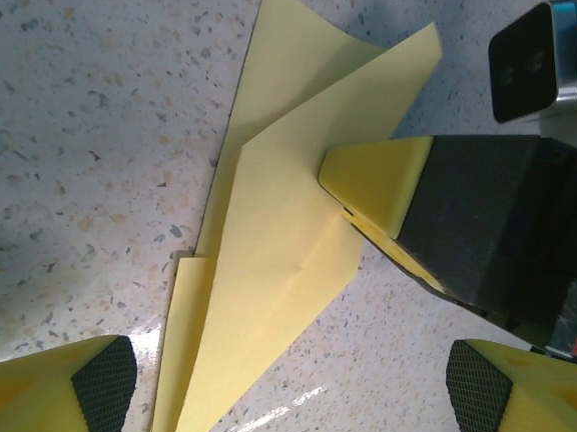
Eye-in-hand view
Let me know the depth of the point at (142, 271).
12.2 cm.

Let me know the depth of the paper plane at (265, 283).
15.7 cm.

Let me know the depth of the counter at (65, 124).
10.0 cm.

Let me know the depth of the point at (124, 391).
8.9 cm.

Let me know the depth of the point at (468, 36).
24.5 cm.

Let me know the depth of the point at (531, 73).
15.8 cm.

